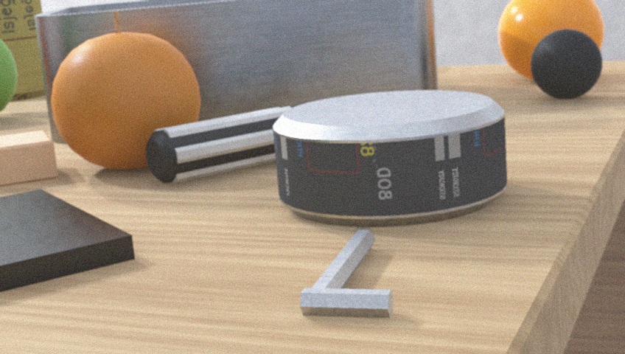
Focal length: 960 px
- the screwdriver @ 212,146 / the hex key @ 336,279 distance: 166 millimeters
- nearer to lens (the ball / the can): the can
- true width of the ball: 38 millimeters
- the screwdriver compared to the hex key, nearer: the hex key
